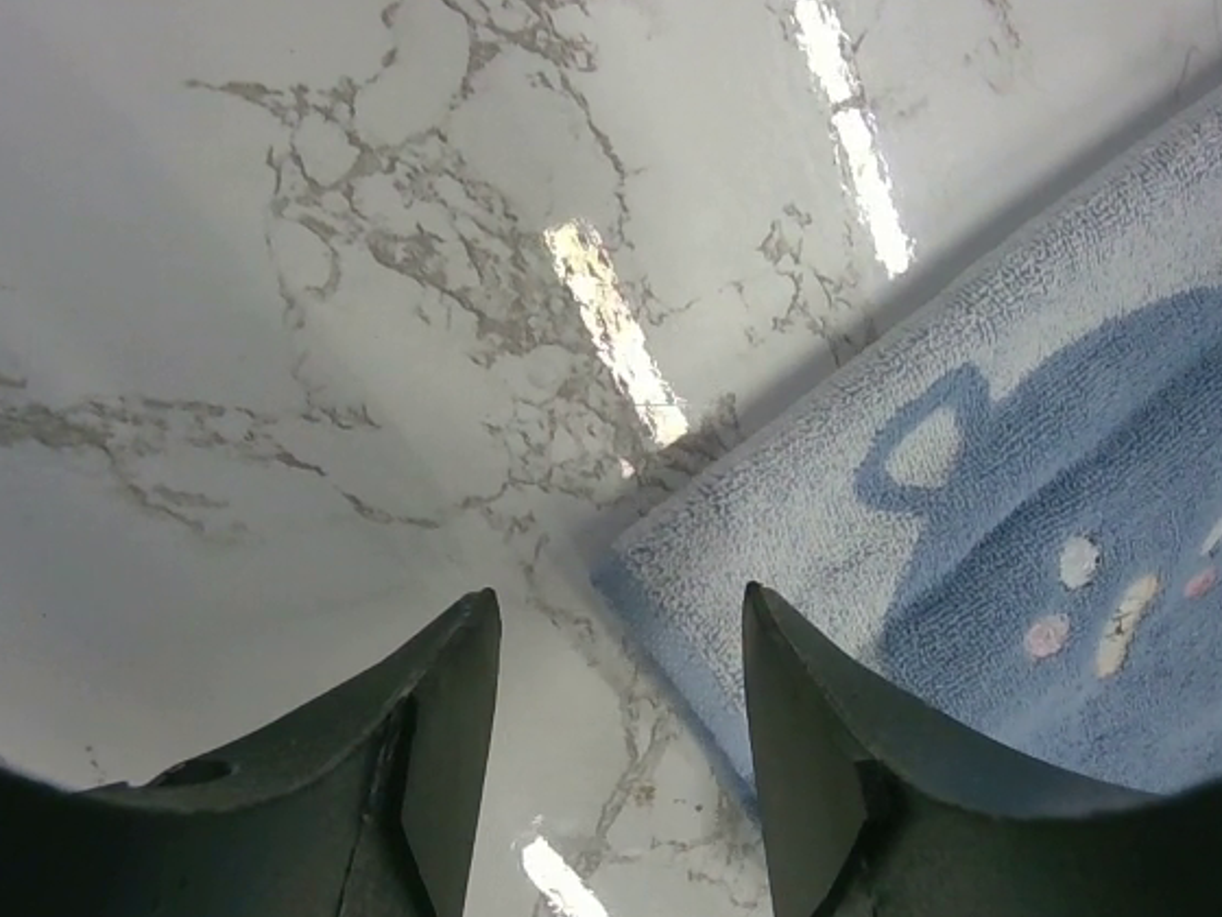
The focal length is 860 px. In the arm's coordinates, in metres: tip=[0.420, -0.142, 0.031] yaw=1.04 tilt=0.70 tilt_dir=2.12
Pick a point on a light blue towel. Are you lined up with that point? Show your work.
Light blue towel: pixel (1037, 507)
Where the gripper would land if lowered vertically: (579, 568)
Offset right in the image ~ 0.109 m
Offset up in the image ~ 0.002 m
Image right, in the arm's axes = (cos(yaw), sin(yaw)) = (cos(1.04), sin(1.04)) = (0.506, 0.862)
Image up, in the arm's axes = (-sin(yaw), cos(yaw)) = (-0.862, 0.506)
Move = offset right * image right + offset up * image up = 0.109 * (0.506, 0.862) + 0.002 * (-0.862, 0.506) = (0.053, 0.095) m
New position = tip + move = (0.420, -0.142) + (0.053, 0.095) = (0.473, -0.047) m
Distance to move = sqrt(0.053**2 + 0.095**2) = 0.109 m
Lined up (within 0.02 m)? 0.109 >= 0.02, so no
